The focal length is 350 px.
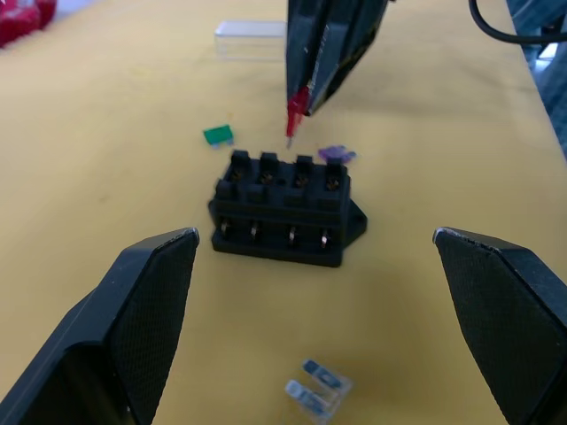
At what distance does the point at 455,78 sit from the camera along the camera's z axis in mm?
279

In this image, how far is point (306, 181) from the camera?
0.547 ft

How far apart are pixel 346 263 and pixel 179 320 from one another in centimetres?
9.1

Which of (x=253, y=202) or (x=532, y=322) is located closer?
(x=532, y=322)

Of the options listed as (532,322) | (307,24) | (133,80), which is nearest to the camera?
(532,322)

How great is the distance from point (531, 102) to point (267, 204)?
0.226 m

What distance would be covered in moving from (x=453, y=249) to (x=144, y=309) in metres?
0.078

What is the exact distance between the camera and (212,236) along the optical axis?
0.169 metres

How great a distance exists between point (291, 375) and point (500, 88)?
27.0 cm

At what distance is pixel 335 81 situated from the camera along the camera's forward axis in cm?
13.0

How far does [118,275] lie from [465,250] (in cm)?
8.1

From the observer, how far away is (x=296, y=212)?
15.5 centimetres

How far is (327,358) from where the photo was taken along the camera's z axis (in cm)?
12.7

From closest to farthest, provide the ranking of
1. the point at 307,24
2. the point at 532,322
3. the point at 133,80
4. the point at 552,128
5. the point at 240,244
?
the point at 532,322
the point at 307,24
the point at 240,244
the point at 552,128
the point at 133,80

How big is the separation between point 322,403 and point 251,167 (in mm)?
108

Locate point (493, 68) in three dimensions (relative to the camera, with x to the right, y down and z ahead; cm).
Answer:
(18.0, -12.0, 28.9)

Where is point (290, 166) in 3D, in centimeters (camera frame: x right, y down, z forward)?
(0.4, -2.2, 17.5)

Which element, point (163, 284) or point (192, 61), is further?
point (192, 61)

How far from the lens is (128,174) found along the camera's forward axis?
0.705 feet

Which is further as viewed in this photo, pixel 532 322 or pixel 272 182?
pixel 272 182

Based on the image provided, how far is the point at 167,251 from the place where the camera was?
0.080 metres

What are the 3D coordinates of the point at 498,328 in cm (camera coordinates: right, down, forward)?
(4.6, 2.5, 7.3)

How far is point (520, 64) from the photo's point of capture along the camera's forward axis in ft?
0.962
